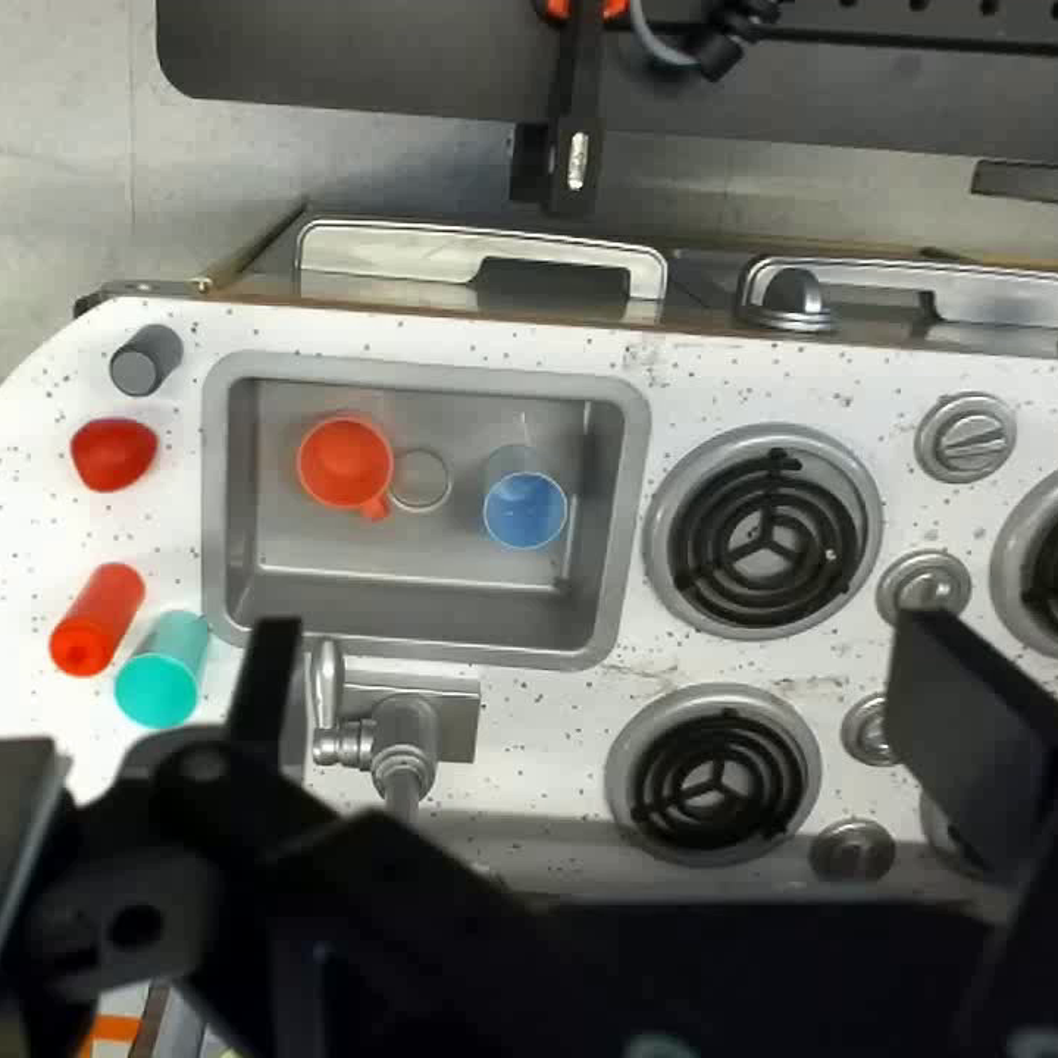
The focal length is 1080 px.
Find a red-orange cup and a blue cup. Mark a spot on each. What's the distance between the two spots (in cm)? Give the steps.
Red-orange cup: pixel (346, 463), depth: about 66.1 cm
Blue cup: pixel (526, 509), depth: about 63.5 cm
Difference across the image: about 11.2 cm
Depth difference = 66.1 - 63.5 = 2.6 cm
Total distance = sqrt(difference across the image^2 + depth difference^2) = sqrt(11.2^2 + 2.6^2) = 11.5 cm
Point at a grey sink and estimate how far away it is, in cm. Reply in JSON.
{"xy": [428, 604], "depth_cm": 70.0}
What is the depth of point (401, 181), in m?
1.09
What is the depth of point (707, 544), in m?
0.63
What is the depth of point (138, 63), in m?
1.06
